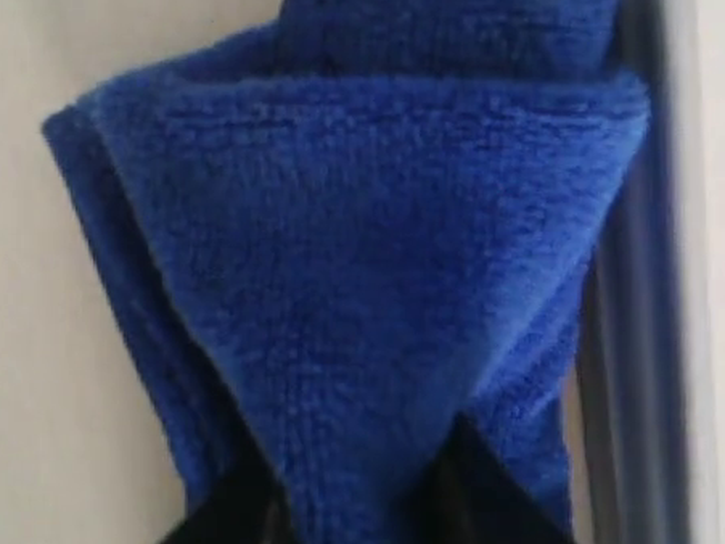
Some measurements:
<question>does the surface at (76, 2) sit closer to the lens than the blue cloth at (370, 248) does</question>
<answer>No.</answer>
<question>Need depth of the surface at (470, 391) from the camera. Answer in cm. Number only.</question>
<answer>9.6</answer>
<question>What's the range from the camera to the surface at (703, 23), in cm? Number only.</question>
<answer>12.8</answer>
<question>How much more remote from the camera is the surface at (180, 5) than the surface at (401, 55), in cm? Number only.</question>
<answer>2.4</answer>
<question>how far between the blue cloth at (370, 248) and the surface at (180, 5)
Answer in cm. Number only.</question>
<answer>5.4</answer>
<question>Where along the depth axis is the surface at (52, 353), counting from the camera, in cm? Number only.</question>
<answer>13.1</answer>
